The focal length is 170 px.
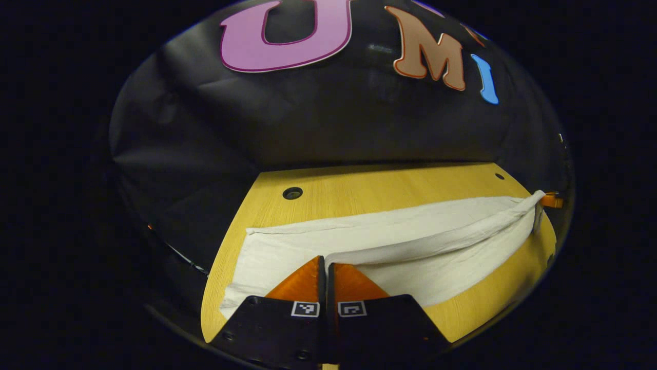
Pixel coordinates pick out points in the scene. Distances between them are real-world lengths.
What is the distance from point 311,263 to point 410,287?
0.489 feet

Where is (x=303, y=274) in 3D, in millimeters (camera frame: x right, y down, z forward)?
(-17, 70, 102)

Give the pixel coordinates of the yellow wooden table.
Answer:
[390, 185]

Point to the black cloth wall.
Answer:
(328, 123)

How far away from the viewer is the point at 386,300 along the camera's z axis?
2.44 inches

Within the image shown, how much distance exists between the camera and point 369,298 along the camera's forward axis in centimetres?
7.1

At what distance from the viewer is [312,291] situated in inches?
3.18

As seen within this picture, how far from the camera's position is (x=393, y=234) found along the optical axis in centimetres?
24.3

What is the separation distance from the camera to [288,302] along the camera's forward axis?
0.205 feet

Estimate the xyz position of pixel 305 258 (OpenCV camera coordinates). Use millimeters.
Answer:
(-33, 117, 218)

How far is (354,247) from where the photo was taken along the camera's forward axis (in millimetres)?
229

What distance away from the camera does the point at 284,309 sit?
0.185ft

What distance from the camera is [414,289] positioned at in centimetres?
15.2
